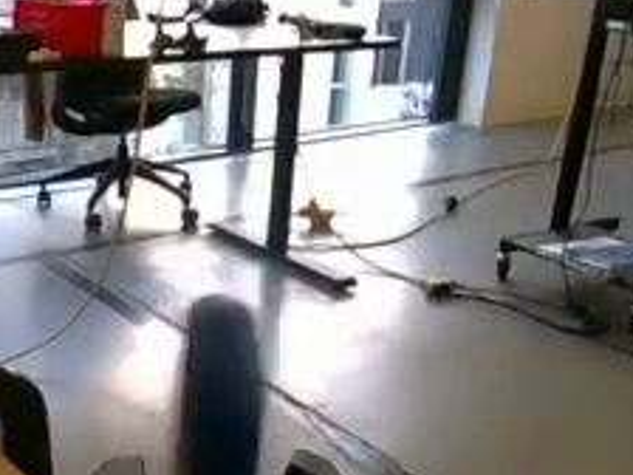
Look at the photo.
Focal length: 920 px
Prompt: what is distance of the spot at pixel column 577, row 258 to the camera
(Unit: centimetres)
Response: It's about 325.1 centimetres away.

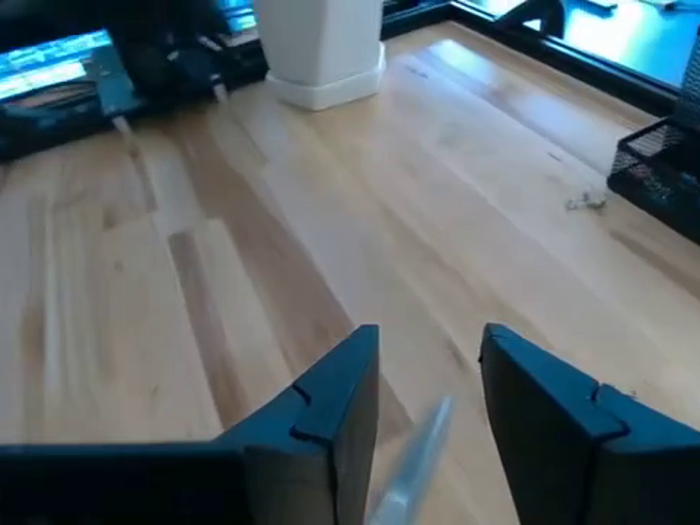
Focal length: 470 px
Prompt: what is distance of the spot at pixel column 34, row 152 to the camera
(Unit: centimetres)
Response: It's about 50.9 centimetres away.

